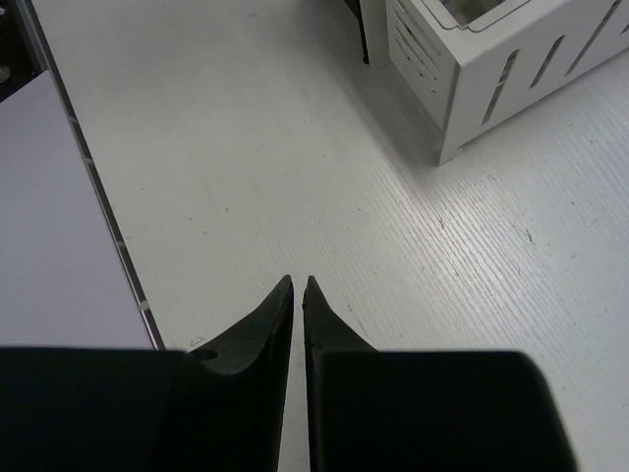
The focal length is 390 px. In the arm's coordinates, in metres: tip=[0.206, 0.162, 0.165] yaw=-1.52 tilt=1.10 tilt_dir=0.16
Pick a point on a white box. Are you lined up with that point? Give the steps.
White box: at (475, 69)
Spot straight below the gripper: (349, 302)
Offset right in the picture ~ 0.078 m
Offset up in the picture ~ 0.106 m
Picture right, in the arm's axes = (cos(yaw), sin(yaw)) = (cos(-1.52), sin(-1.52)) = (0.051, -0.999)
Picture up, in the arm's axes = (-sin(yaw), cos(yaw)) = (0.999, 0.051)
Move = offset right * picture right + offset up * picture up = 0.078 * (0.051, -0.999) + 0.106 * (0.999, 0.051) = (0.110, -0.073) m
Target = tip + move = (0.206, 0.162) + (0.110, -0.073) = (0.316, 0.089) m
Distance to move = sqrt(0.110**2 + (-0.073)**2) = 0.132 m
Lined up (within 0.02 m)? 0.132 >= 0.02, so no
